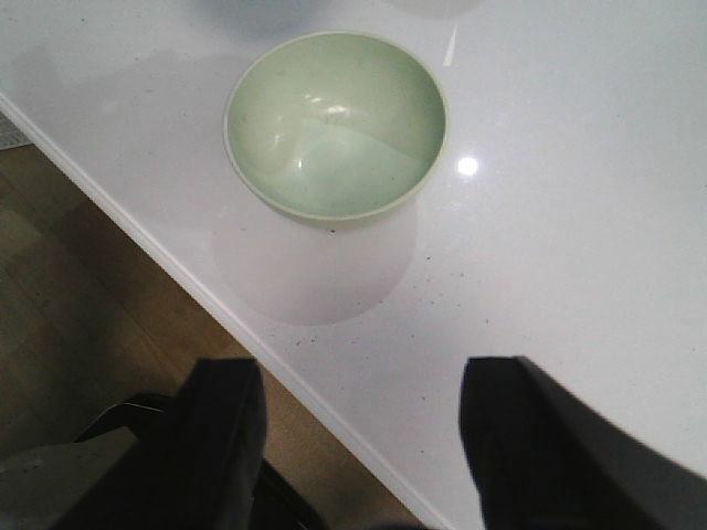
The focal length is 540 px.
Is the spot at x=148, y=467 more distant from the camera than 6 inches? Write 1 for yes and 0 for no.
0

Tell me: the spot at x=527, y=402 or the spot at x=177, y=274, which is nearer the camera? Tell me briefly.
It looks like the spot at x=527, y=402 is nearer.

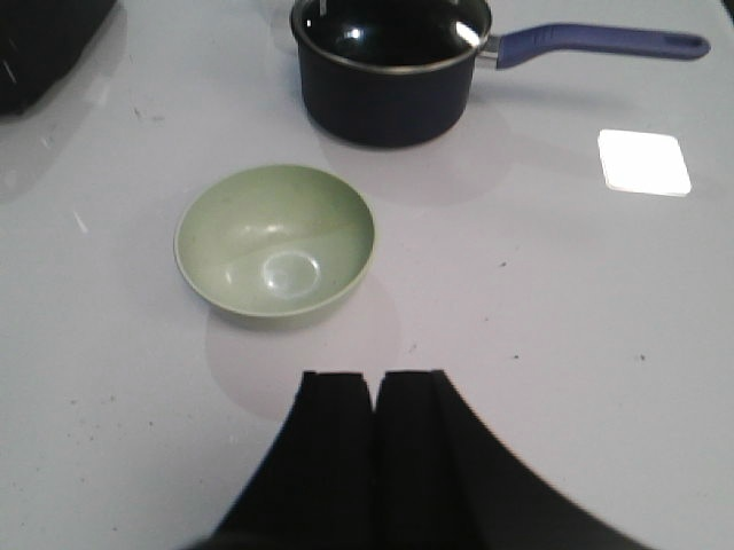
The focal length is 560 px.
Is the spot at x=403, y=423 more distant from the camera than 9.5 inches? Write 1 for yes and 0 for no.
0

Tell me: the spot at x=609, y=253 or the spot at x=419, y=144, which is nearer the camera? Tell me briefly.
It looks like the spot at x=609, y=253 is nearer.

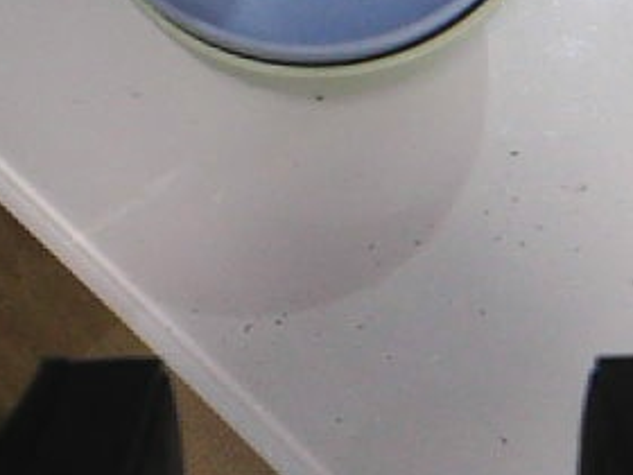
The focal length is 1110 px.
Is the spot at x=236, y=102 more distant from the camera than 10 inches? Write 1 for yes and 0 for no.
1

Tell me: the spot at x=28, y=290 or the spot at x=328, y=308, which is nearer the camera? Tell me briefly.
It looks like the spot at x=328, y=308 is nearer.

